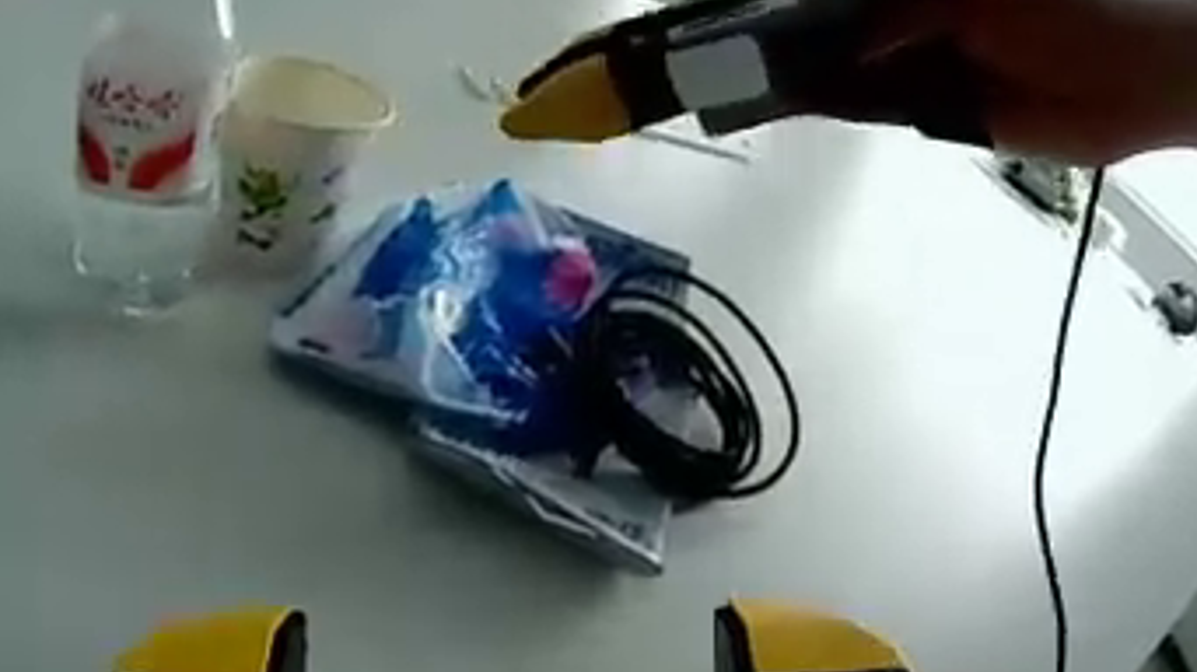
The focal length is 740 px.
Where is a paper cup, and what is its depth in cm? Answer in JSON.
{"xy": [299, 124], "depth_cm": 26.9}
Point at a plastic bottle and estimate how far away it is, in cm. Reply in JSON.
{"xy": [159, 54], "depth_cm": 20.3}
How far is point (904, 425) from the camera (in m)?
0.41
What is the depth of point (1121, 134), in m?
0.17
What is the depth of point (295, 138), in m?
0.27
